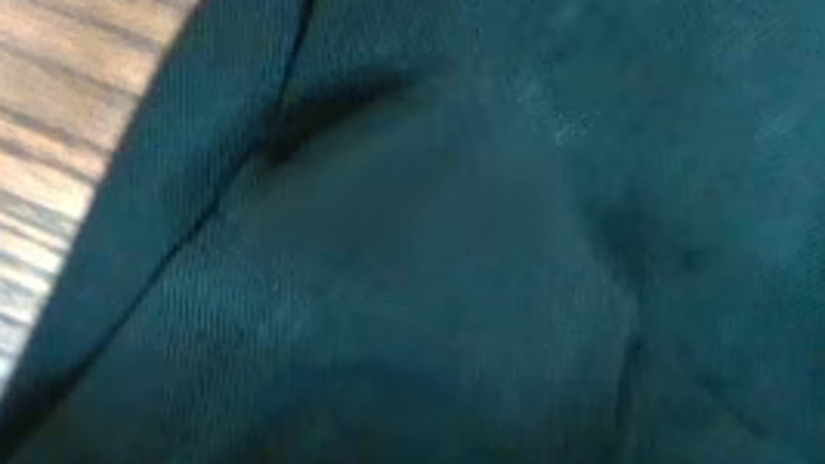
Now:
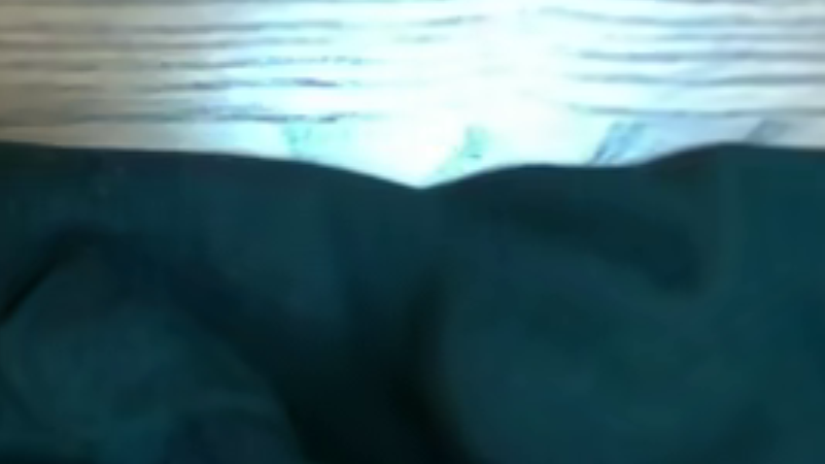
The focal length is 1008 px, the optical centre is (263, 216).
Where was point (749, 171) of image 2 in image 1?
out of view
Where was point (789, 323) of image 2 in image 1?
out of view
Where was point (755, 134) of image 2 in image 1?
out of view
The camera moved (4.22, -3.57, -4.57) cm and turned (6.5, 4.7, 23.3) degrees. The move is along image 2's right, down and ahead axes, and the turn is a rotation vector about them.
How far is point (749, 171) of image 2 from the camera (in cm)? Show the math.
Same point in image 1: out of view, so can't triangulate
Depth by eye ~ 20.3 cm
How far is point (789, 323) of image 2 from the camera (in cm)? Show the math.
Same point in image 1: out of view, so can't triangulate
Depth by eye ~ 20.2 cm
